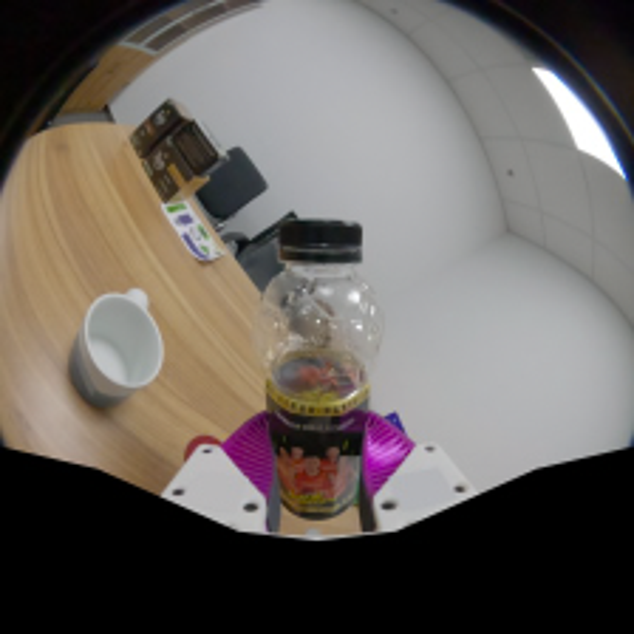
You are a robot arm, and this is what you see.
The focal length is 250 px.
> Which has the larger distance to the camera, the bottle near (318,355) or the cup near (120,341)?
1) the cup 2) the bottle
1
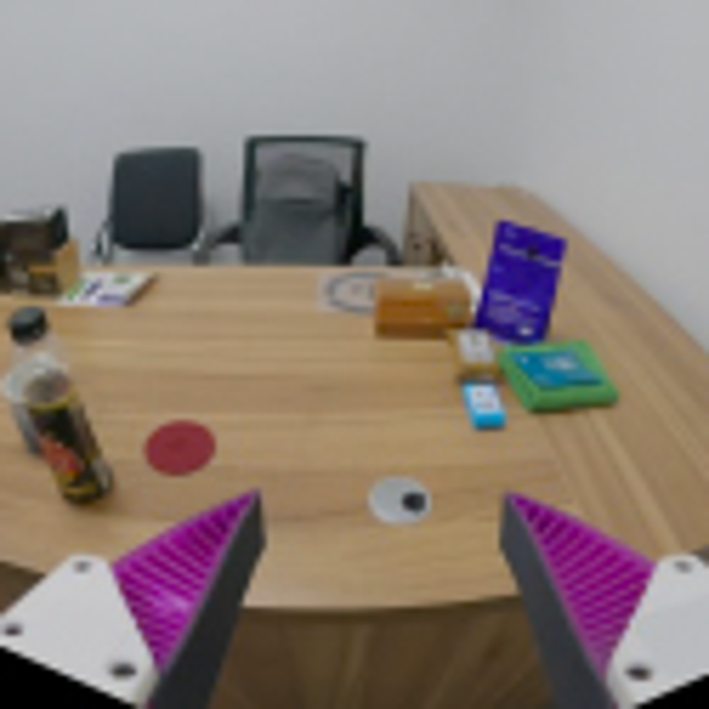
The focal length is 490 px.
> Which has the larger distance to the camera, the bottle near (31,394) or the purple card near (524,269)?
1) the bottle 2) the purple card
2
